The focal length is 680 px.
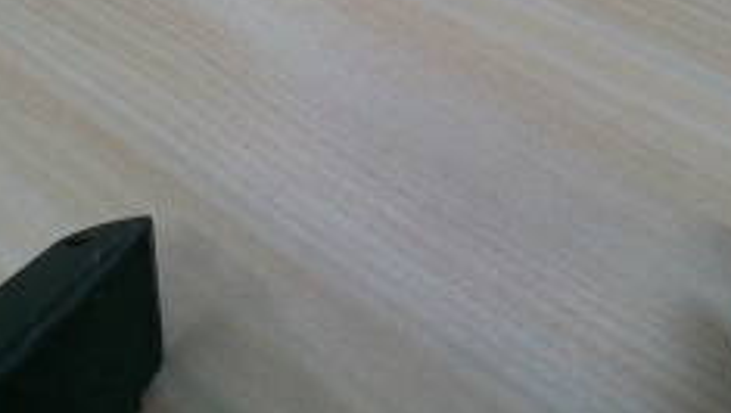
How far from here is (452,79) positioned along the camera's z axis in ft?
0.409

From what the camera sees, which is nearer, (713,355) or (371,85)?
(713,355)

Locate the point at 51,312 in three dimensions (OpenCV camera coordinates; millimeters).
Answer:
(-30, 10, 65)

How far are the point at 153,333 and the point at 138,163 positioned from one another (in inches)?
1.43

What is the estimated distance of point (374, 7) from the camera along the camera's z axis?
133 millimetres

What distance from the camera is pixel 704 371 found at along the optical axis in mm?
99

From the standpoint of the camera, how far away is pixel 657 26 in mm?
129

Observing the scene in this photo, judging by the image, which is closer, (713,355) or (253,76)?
(713,355)

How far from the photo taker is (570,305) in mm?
105

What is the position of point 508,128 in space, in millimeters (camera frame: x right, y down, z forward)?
(25, -14, 119)

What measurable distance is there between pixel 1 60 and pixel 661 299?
4.95 inches

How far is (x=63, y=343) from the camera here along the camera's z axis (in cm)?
6.5

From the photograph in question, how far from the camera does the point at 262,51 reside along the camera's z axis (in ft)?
0.423

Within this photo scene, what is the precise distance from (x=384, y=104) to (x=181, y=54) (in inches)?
1.59

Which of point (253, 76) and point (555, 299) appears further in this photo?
point (253, 76)

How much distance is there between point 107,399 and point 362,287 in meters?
0.043

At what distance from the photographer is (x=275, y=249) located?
0.362 ft

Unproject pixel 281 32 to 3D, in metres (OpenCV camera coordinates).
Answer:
(-0.016, -0.034, 0.131)

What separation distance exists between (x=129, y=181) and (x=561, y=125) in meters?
0.076

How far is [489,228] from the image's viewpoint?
0.111 meters
